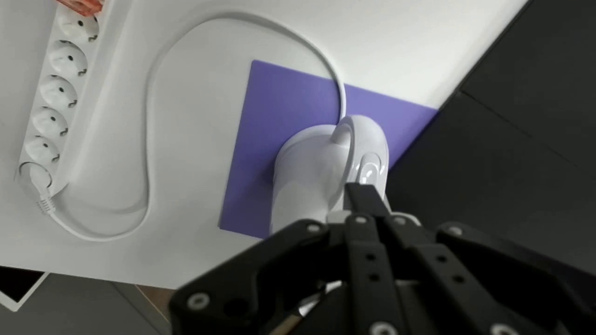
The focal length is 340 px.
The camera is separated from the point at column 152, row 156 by 45.5 cm.
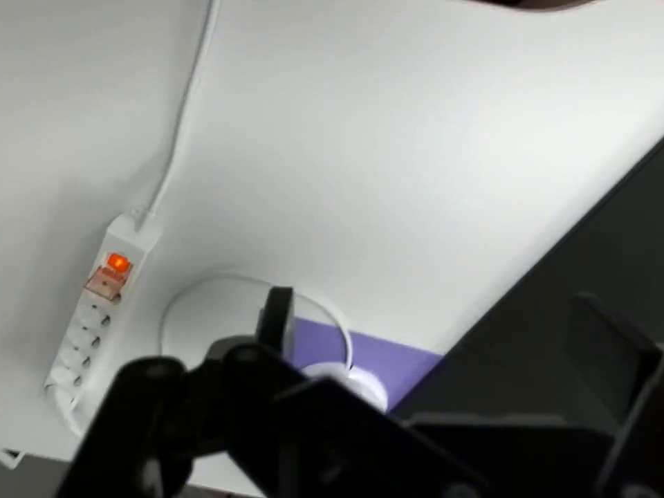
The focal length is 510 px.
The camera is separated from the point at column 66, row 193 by 55.1 cm.
